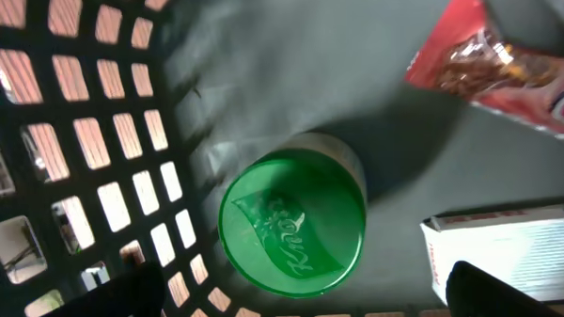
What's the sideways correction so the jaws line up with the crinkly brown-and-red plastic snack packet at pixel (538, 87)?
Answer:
0.118 m to the right.
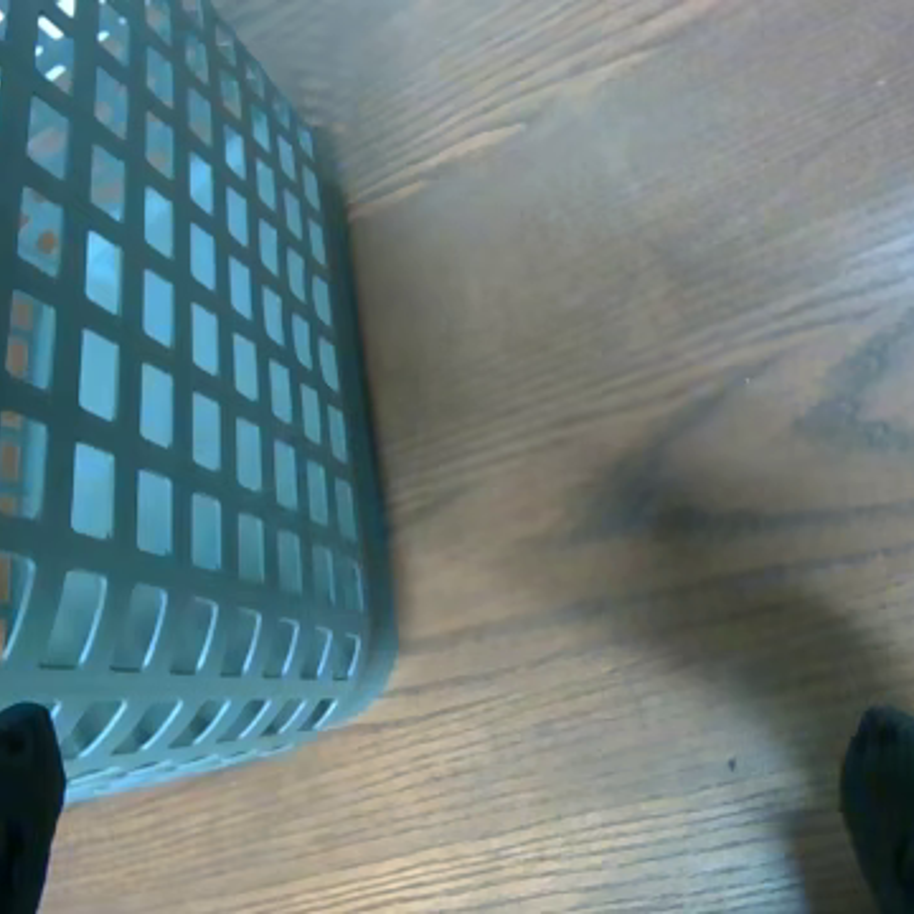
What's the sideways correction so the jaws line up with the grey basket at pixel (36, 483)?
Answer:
0.099 m to the left.
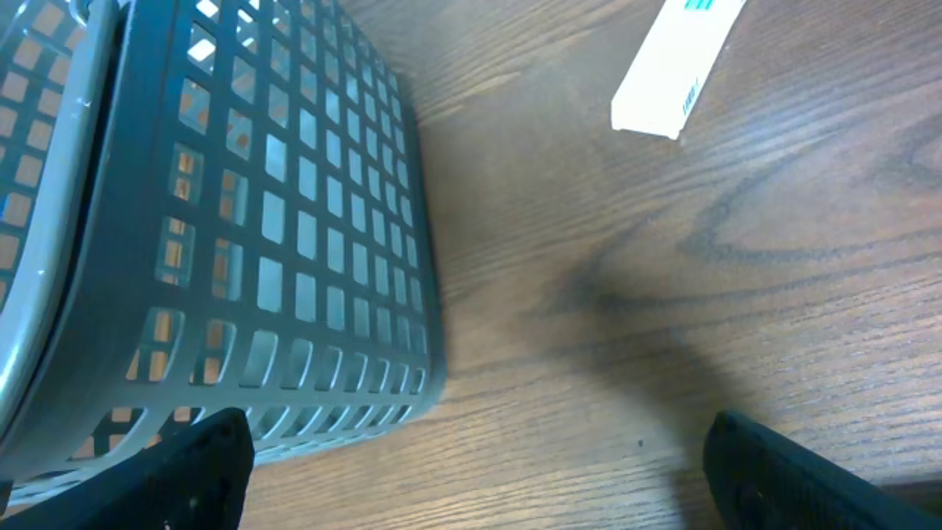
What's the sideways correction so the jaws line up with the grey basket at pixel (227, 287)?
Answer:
0.102 m to the left.
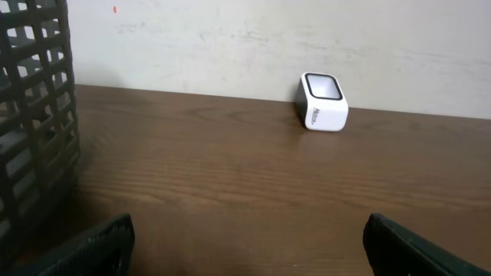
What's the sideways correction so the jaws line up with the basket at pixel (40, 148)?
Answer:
0.188 m to the left.
